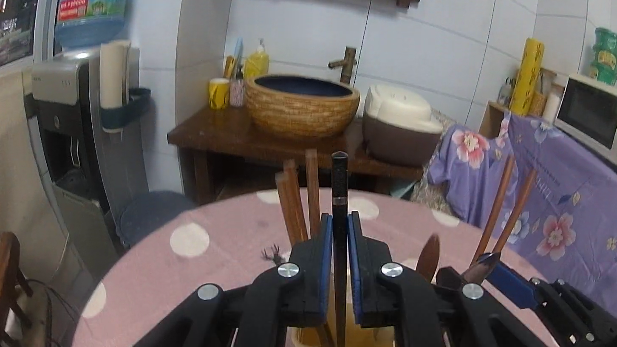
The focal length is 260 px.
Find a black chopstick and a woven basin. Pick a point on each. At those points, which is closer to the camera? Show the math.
Black chopstick: pixel (340, 208), depth ≈ 12.0 cm
Woven basin: pixel (304, 105), depth ≈ 69.9 cm
Comparison: 12.0 < 69.9
Answer: black chopstick
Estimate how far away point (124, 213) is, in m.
0.634
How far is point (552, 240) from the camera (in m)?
0.601
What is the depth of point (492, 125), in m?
1.150
